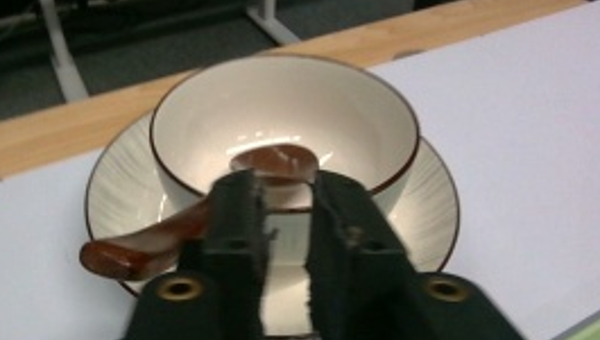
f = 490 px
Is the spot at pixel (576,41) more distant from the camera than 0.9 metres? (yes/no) no
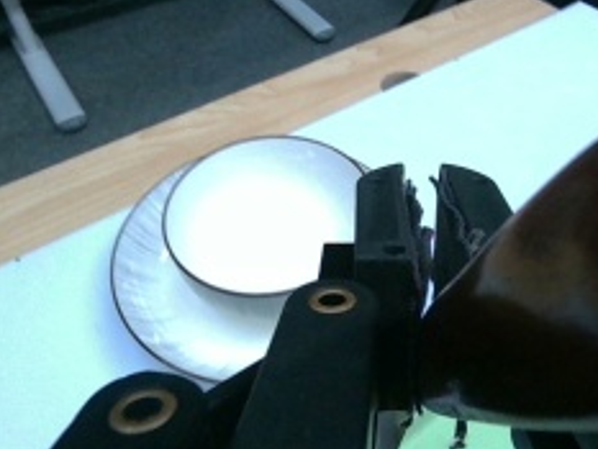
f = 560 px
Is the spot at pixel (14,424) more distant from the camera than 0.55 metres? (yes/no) no
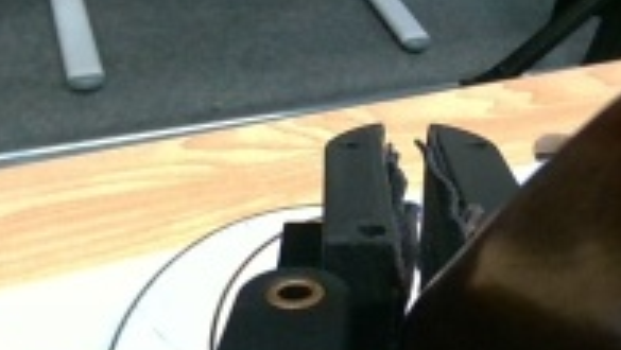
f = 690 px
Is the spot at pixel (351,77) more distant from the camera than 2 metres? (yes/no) no
